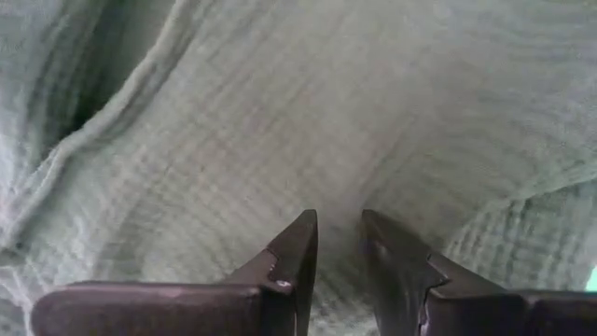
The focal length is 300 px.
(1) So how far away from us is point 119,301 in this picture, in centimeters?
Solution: 3.5 cm
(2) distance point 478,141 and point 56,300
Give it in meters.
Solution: 0.112 m
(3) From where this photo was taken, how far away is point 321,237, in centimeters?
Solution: 10.9 cm
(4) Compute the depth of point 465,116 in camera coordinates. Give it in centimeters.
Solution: 10.0 cm
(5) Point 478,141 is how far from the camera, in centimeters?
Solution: 10.0 cm
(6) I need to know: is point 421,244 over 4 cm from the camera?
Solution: yes
